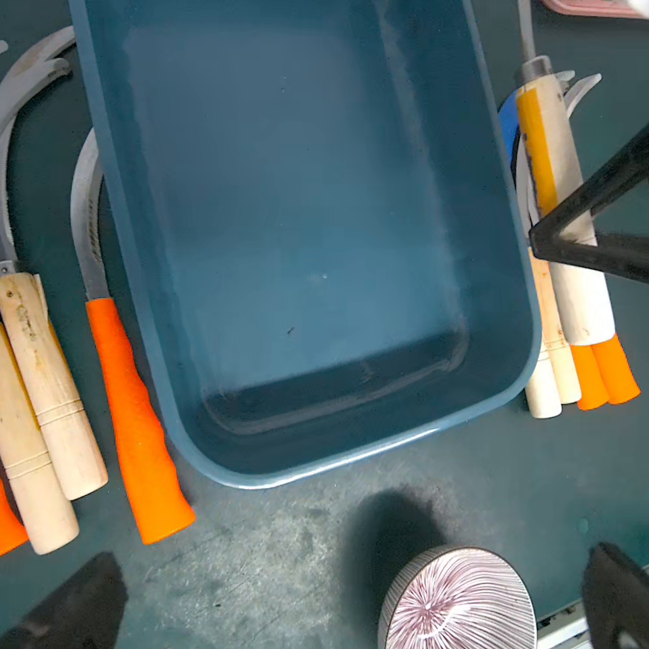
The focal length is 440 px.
**Question:** Relative to my fingertips, how far to the side is the orange-handled sickle located at column 149, row 474?
**Answer:** 0.117 m left.

**Question:** Which way, and how far, should the hand shift sideways to be centered on the wooden handle located at column 18, row 289?
**Answer:** 0.186 m left.

**Question:** How far forward along the gripper's pointing direction does the orange-handled sickle located at column 149, row 474 sit relative to the gripper's fingertips?
**Answer:** 0.145 m.

